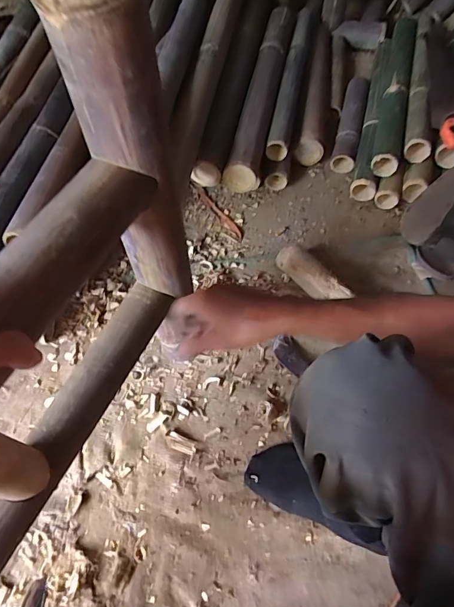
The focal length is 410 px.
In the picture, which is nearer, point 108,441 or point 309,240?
point 108,441

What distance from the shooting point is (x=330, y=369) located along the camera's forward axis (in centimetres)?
29.7

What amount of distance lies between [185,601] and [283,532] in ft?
0.560

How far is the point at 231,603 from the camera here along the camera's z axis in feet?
1.921

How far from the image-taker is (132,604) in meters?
0.586

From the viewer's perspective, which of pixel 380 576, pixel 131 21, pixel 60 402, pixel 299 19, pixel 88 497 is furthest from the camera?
pixel 299 19

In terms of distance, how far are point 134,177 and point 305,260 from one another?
1.604ft

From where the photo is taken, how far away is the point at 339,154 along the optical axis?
39.95 inches

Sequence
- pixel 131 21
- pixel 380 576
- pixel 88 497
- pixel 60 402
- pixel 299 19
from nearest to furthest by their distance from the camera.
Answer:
pixel 131 21 < pixel 60 402 < pixel 380 576 < pixel 88 497 < pixel 299 19

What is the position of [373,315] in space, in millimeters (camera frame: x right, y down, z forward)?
(159, 13, 443)

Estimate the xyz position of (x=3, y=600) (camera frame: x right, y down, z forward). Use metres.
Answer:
(-0.324, 0.431, 0.597)

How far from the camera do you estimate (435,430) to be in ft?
0.872

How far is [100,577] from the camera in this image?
607mm

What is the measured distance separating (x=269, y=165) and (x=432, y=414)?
32.09 inches

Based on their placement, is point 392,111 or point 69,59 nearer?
point 69,59

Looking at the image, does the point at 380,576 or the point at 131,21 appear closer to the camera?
the point at 131,21

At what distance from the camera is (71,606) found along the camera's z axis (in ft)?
1.921

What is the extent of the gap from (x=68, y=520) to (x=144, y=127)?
1.973ft

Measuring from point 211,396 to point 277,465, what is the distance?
17.0cm

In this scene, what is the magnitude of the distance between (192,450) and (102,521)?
17.5 cm

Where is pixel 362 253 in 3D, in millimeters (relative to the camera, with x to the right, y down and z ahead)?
(302, -111, 907)

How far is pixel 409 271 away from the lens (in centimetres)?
87.7

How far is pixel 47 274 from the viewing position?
0.336 meters
